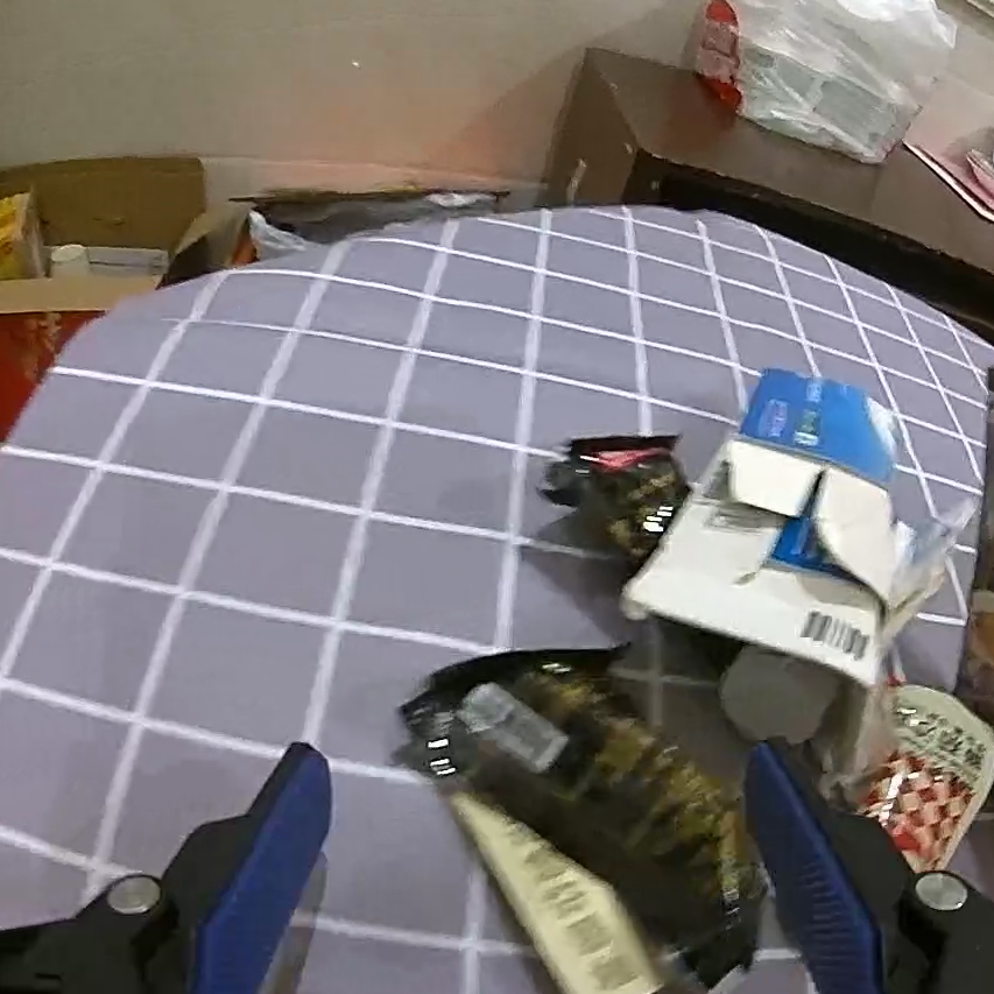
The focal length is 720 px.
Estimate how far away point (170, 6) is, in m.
0.62
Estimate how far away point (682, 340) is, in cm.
25.4
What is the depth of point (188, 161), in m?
0.82
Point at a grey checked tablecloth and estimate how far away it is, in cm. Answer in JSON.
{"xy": [255, 497], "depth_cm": 17.1}
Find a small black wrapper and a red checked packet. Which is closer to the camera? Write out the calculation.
Small black wrapper: pixel (613, 485), depth ≈ 17.4 cm
Red checked packet: pixel (930, 780), depth ≈ 14.5 cm
Compare the depths: 14.5 < 17.4
Answer: red checked packet
